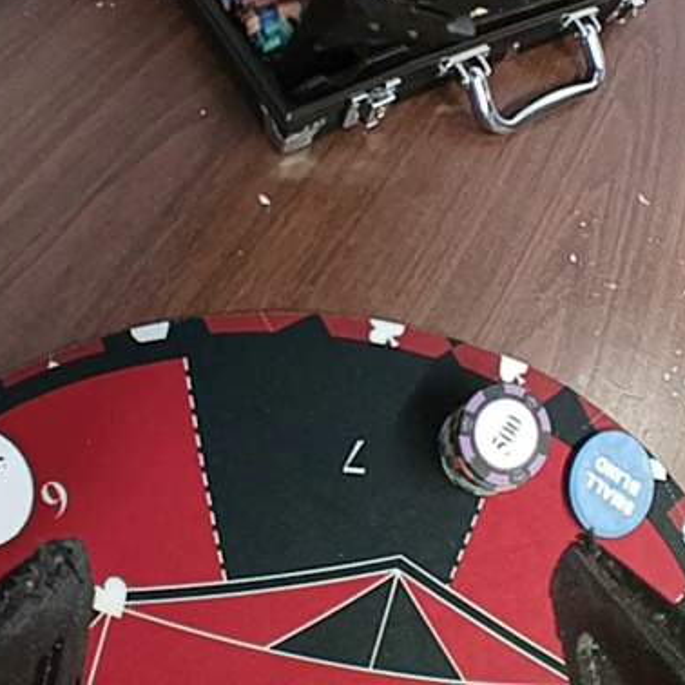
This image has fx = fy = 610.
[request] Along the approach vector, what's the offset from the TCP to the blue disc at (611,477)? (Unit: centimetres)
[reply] 11.8
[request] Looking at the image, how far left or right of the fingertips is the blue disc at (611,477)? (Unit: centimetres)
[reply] 12.8 right
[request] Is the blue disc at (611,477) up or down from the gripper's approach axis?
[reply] down
